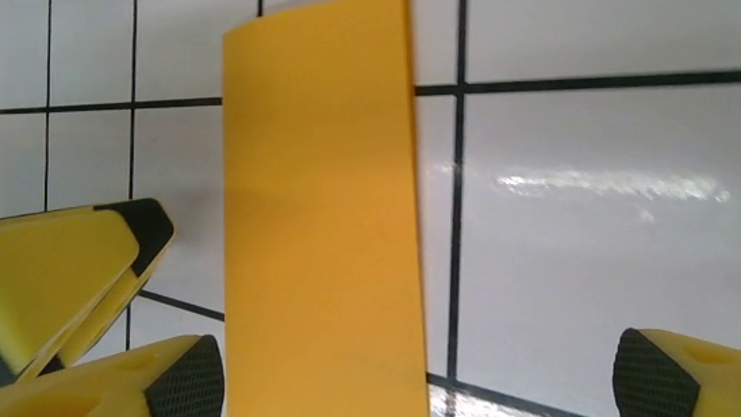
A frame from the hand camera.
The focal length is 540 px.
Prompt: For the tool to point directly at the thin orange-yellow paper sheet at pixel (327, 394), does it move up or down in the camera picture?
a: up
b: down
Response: b

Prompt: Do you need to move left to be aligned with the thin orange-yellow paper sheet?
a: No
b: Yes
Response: b

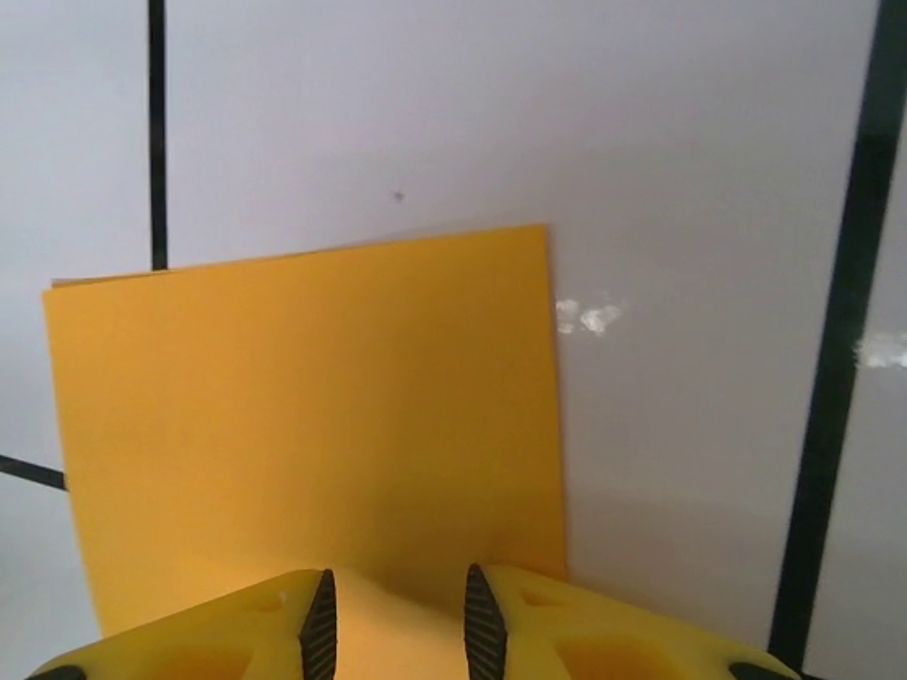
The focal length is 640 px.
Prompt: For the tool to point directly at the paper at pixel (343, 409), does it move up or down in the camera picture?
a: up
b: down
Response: a

